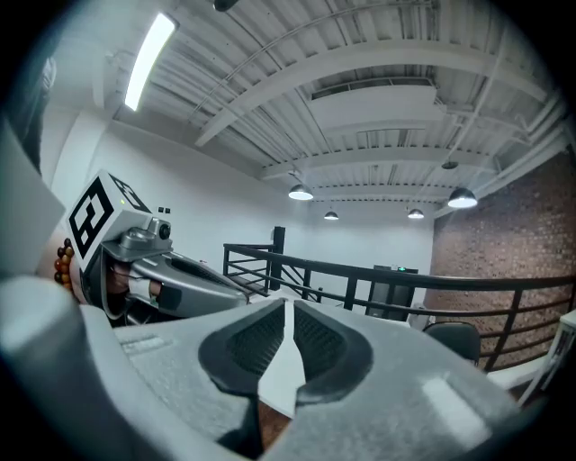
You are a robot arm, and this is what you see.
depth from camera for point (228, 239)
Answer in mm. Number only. 2987
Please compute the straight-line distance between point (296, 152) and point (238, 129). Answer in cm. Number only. 130.1
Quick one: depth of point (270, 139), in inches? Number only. 93.2
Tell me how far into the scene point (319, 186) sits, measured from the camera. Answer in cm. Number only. 465.6
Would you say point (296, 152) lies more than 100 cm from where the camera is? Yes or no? yes
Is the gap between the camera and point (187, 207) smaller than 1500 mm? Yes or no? no
